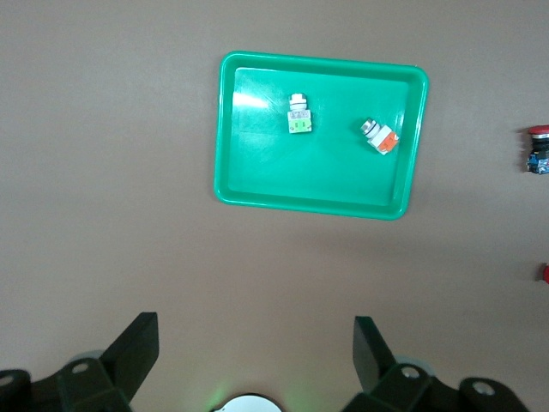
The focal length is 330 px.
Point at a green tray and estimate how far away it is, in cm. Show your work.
Pixel: (321, 171)
Opposite edges: (218, 127), (417, 144)
Span in pixels = √((417 - 218)² + (144 - 127)²) = 200 px
True span ≈ 33.5 cm
Depth = focal length × true span / span in pixels = 330 × 33.5 / 200 = 55.3 cm
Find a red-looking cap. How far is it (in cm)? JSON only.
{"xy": [536, 130], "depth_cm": 53.8}
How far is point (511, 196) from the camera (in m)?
0.586
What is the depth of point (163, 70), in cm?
56.5
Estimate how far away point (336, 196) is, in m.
0.601
